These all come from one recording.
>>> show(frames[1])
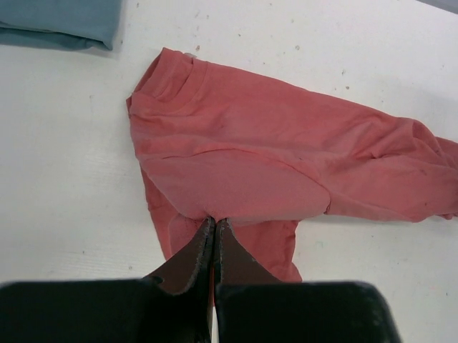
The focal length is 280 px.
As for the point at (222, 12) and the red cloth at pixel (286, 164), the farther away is the point at (222, 12).
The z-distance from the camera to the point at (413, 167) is 42.7 centimetres.
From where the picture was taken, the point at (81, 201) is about 35.6 centimetres away.
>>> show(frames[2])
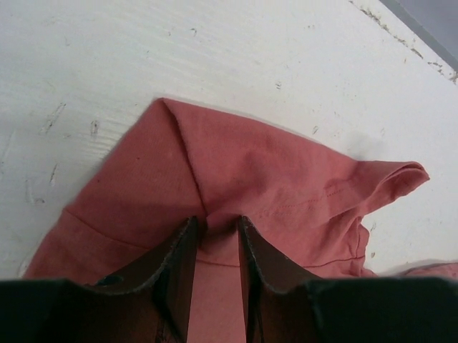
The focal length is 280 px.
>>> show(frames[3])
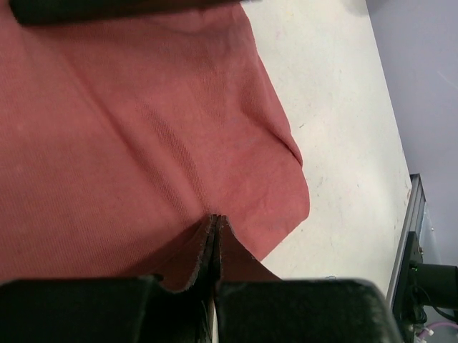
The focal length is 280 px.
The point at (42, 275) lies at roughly 9.6 centimetres from the camera.
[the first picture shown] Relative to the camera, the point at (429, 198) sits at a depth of 42.0 centimetres.
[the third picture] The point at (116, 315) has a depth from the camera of 3.1 centimetres.
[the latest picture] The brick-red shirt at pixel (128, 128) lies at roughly 12.4 centimetres from the camera.
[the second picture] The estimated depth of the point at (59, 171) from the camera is 11.9 centimetres.
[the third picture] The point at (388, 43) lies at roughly 56.0 centimetres from the camera.
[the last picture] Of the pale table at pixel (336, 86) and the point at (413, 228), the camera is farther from the point at (413, 228).
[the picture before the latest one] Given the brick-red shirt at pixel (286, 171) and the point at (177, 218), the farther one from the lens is the brick-red shirt at pixel (286, 171).
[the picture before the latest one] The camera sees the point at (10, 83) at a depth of 10.7 centimetres.
